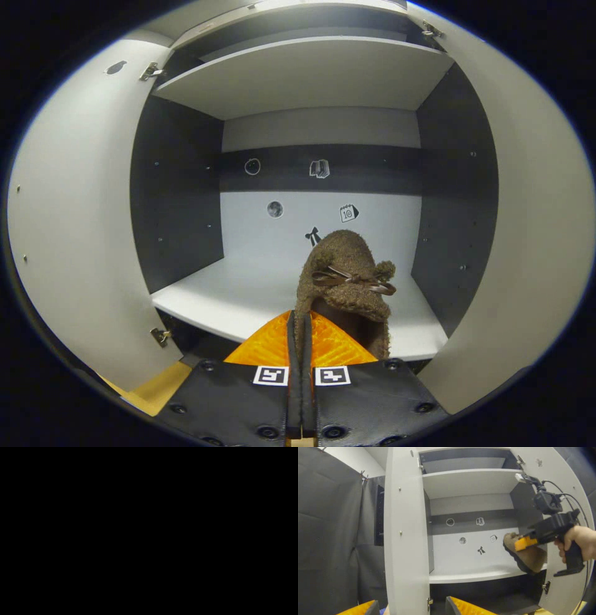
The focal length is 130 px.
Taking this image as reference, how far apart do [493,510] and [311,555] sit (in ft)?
3.930

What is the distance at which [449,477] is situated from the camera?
1.788 feet

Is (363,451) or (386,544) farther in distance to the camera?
(363,451)

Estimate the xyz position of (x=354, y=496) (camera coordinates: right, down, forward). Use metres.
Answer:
(-0.894, -0.410, 1.025)

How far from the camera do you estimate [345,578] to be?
0.746m

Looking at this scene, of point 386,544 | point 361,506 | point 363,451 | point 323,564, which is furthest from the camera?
point 363,451

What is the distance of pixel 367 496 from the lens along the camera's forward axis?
1115mm

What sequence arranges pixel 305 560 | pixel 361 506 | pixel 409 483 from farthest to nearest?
pixel 361 506 > pixel 305 560 > pixel 409 483

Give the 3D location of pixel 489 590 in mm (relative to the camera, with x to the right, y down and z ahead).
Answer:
(239, 331, 595)

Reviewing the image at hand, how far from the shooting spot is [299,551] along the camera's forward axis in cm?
40.9

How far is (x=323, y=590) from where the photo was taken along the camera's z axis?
512 mm

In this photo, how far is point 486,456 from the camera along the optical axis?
0.589 metres

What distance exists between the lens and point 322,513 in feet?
2.126

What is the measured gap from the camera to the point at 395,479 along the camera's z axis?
0.229 meters

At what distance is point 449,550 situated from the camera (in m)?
0.694

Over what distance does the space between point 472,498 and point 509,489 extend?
230 millimetres

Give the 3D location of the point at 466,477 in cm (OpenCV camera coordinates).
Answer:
(9.8, -26.1, 53.6)

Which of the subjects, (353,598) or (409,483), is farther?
(353,598)

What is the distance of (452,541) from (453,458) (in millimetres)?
513

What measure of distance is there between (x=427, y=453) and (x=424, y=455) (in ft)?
0.064

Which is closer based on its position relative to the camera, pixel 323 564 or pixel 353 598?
pixel 323 564

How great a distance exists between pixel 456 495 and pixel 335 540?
958mm

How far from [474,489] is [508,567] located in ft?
1.511
